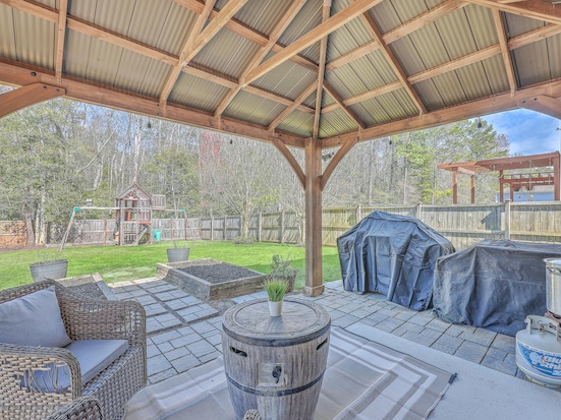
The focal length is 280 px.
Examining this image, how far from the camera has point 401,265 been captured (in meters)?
4.28

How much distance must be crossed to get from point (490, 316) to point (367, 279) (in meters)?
1.79

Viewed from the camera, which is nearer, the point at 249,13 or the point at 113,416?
the point at 113,416

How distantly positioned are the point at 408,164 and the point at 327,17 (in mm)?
12629

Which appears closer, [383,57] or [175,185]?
[383,57]

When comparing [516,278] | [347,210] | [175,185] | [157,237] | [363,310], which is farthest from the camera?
[175,185]

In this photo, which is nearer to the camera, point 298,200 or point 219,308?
point 219,308

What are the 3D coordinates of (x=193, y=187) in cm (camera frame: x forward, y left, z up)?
(1608, 478, 124)

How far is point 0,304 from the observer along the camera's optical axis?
71.4 inches

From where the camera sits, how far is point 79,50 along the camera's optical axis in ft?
9.04

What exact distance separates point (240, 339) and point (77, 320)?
1.30 metres

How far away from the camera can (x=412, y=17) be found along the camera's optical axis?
2.72 metres

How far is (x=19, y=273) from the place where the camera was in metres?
6.28

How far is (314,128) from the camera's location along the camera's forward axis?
4.62 metres

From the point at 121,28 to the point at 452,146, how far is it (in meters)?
14.5

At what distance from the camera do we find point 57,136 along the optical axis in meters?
10.9

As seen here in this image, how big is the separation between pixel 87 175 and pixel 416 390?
15.7 metres

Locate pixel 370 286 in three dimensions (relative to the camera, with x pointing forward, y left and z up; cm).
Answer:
(475, -153, -130)

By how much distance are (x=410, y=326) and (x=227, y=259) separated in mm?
5405

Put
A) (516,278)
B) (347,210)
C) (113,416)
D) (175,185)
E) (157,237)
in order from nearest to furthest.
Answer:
(113,416)
(516,278)
(347,210)
(157,237)
(175,185)

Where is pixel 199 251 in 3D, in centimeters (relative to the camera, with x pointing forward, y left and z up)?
(972, 273, -141)

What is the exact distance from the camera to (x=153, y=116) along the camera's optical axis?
3.47m

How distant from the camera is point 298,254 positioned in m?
8.72
